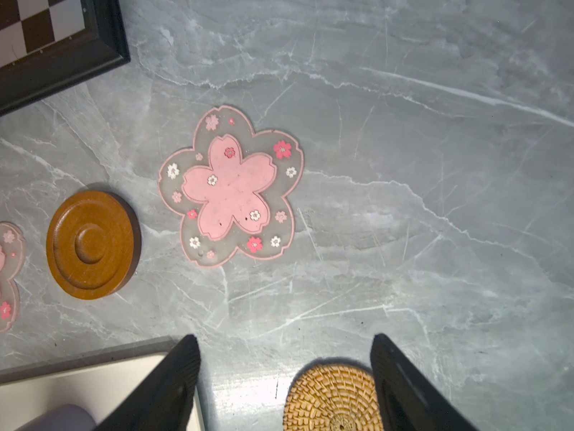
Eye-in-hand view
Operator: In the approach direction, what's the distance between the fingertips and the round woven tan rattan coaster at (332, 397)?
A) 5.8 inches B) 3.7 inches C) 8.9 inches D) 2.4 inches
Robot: D) 2.4 inches
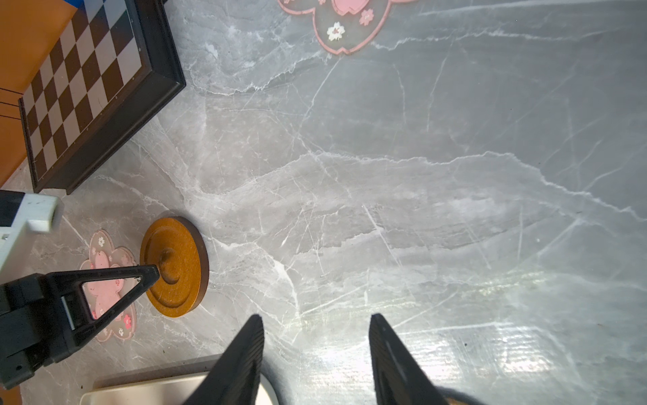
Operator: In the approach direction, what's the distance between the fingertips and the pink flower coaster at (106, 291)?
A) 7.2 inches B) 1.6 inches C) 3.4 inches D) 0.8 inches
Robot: A) 7.2 inches
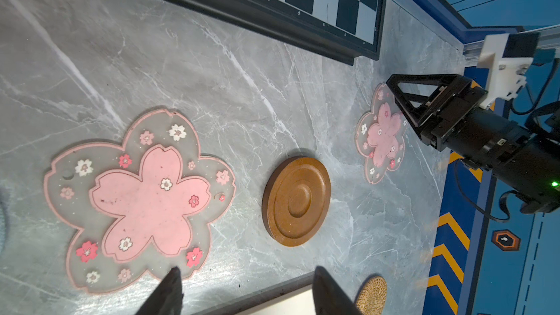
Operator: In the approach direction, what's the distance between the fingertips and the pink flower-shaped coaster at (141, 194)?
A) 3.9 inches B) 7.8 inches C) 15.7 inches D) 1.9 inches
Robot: A) 3.9 inches
